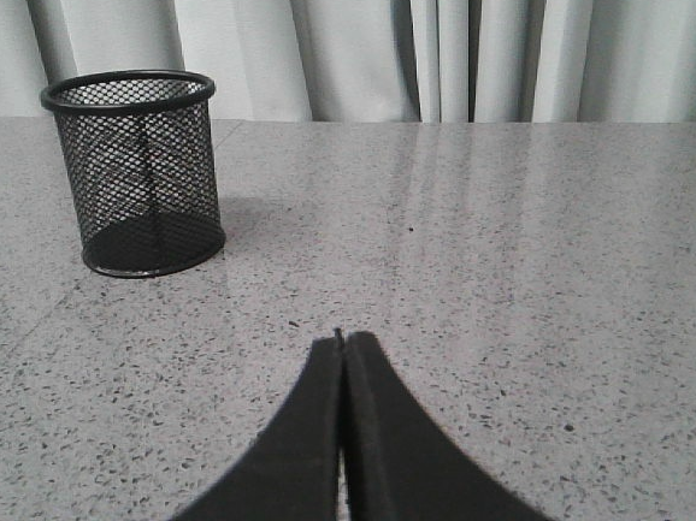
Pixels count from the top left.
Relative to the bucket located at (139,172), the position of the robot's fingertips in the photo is lower.
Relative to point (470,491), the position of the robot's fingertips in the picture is higher.
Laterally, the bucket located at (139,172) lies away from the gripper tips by 103 mm left.
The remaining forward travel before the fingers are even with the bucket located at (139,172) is 193 mm.
